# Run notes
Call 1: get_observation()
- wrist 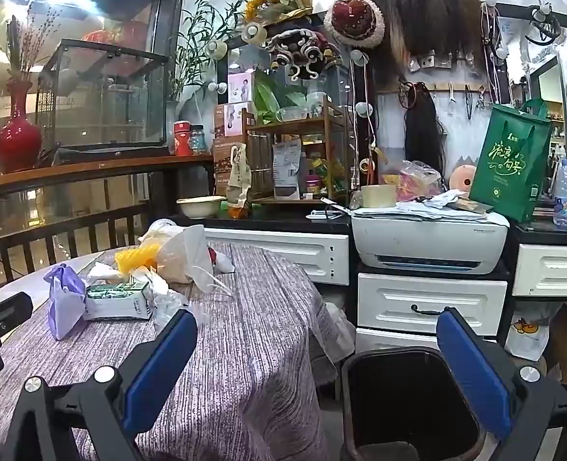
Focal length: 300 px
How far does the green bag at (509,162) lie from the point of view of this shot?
About 0.618 m.
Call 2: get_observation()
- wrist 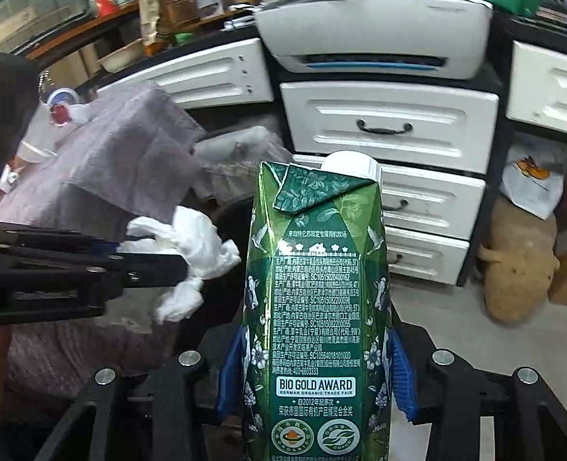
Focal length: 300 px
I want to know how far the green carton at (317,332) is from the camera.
About 0.081 m.
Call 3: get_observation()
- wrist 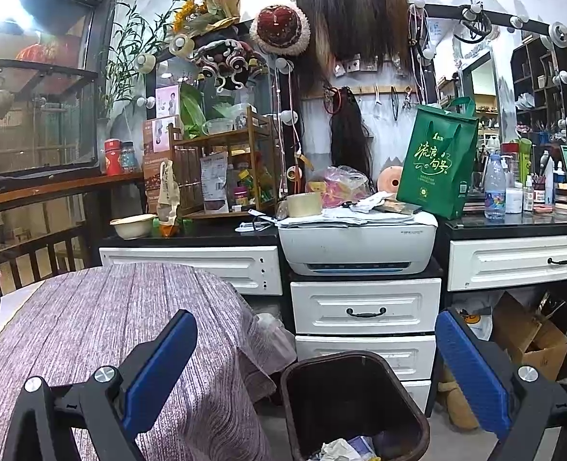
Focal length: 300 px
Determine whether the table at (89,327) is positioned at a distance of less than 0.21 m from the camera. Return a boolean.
False
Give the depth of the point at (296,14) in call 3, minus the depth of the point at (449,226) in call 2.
0.261 m.
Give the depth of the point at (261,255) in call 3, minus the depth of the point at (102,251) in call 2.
0.677 m.
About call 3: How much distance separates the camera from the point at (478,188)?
About 0.890 m.
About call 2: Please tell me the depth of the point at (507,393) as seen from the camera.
About 0.054 m.
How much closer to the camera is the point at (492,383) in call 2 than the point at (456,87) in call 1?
0.828 m.
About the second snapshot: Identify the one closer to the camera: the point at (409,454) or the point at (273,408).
The point at (273,408).
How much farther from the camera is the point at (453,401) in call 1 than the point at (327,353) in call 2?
0.311 m.
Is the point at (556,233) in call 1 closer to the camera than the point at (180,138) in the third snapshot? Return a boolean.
True
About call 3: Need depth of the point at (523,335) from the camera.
About 0.740 m.
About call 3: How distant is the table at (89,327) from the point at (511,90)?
About 1.629 m.
